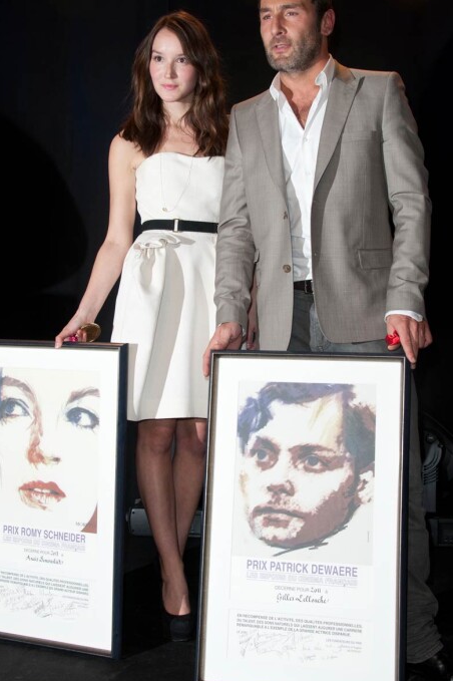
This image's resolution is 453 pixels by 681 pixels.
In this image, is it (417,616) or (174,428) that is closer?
(417,616)

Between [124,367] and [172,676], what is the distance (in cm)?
80

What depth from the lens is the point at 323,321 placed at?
2090 millimetres

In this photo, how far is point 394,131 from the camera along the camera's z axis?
2.10 m

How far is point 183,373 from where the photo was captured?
2.42m

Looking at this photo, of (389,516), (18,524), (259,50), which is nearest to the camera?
(389,516)

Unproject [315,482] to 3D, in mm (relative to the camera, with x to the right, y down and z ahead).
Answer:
(207, 333, 1925)

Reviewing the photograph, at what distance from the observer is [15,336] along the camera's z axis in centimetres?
401

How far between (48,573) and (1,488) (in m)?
0.27

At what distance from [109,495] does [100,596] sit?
0.26m

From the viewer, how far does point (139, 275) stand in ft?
7.91

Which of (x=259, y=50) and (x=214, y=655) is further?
(x=259, y=50)

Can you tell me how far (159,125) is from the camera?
257 cm

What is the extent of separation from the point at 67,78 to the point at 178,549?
2405 millimetres

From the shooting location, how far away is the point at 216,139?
2555mm

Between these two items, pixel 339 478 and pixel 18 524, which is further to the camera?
pixel 18 524

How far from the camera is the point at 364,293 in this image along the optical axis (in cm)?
209

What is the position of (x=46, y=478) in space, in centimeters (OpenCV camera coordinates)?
(-49, 38, 223)

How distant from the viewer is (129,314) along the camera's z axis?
7.91ft

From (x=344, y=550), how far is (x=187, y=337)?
82 centimetres

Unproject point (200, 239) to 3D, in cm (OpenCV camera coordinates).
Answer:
(-8, -31, 248)

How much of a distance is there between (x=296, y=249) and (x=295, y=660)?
102cm

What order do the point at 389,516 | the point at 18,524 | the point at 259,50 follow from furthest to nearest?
1. the point at 259,50
2. the point at 18,524
3. the point at 389,516
